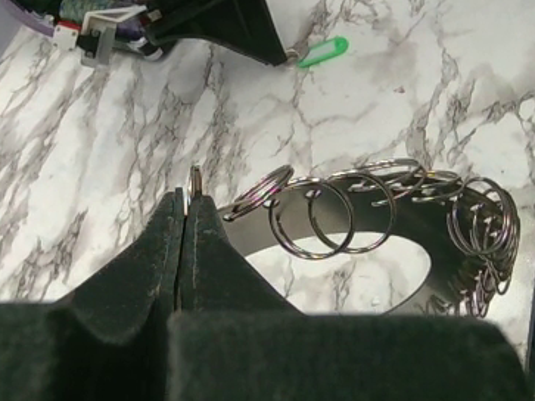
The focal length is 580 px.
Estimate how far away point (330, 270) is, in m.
0.388
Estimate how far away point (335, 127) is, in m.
0.457
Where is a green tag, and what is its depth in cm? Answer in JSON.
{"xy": [336, 44], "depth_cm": 51.0}
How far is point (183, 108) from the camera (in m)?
0.564
